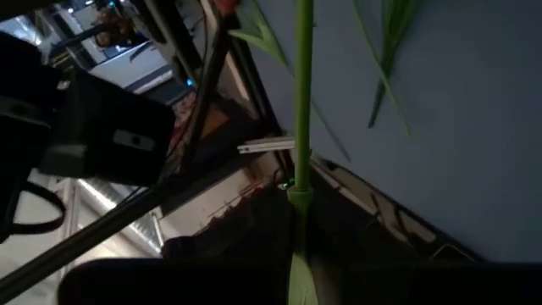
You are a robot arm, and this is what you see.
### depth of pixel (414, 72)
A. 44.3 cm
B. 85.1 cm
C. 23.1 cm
C

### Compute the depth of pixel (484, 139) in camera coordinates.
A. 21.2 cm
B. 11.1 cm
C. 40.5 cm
A

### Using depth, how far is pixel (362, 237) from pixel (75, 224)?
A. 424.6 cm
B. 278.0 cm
A

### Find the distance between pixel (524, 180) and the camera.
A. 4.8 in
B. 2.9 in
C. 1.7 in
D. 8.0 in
D

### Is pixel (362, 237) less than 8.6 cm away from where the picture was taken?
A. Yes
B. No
A

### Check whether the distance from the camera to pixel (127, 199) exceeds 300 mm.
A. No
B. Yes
B

